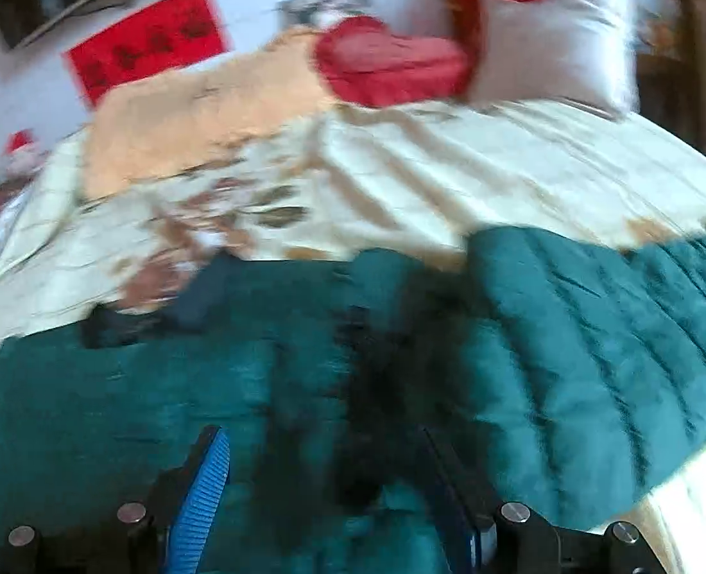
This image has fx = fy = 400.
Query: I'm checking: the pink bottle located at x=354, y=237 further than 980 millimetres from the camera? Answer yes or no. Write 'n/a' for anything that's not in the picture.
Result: n/a
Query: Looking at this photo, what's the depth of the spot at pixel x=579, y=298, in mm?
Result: 180 millimetres
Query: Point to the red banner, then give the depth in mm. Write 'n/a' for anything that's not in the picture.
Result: x=149, y=43, 910 millimetres
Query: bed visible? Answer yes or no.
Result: Yes
